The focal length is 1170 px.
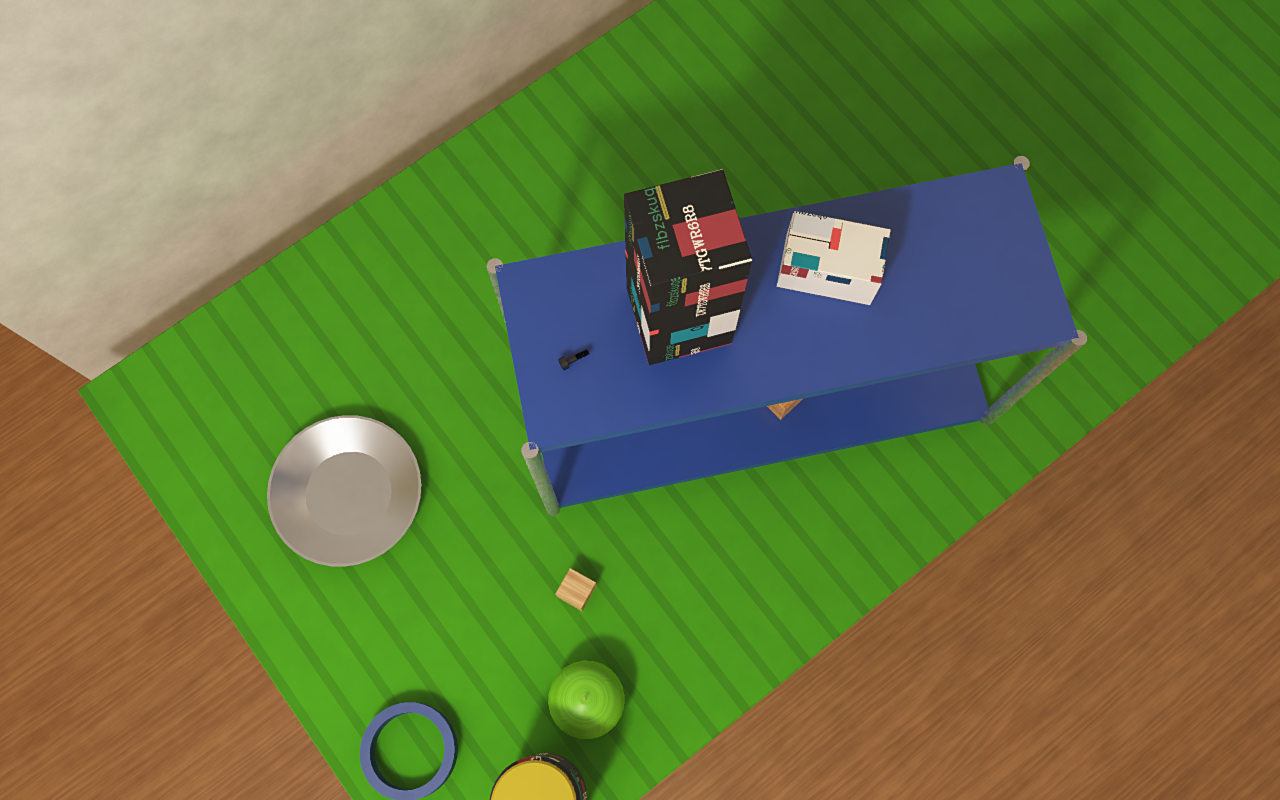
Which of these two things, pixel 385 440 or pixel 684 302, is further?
pixel 385 440

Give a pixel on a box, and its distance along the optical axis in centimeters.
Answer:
(685,265), 84.4 centimeters

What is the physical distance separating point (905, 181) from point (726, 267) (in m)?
0.619

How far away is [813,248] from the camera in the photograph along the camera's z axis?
3.278ft

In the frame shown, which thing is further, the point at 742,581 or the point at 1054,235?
the point at 1054,235

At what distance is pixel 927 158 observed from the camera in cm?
139.6

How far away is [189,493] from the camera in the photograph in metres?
1.287

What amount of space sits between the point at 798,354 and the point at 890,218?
0.514 ft

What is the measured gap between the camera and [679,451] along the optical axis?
4.211ft

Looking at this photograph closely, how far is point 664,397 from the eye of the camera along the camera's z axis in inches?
40.14

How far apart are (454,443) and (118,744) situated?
4.059ft

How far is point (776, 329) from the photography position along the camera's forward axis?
103.6 cm

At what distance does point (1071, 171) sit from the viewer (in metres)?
1.392

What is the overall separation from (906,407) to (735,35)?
1.673 feet

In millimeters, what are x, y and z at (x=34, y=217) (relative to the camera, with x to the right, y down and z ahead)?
(-599, -181, 1160)

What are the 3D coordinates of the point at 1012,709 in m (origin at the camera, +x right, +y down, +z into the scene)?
(0.678, 0.563, 2.133)

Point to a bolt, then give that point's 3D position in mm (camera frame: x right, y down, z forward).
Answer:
(572, 359), at (-59, -35, 1020)

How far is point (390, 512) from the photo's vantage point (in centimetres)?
127.5
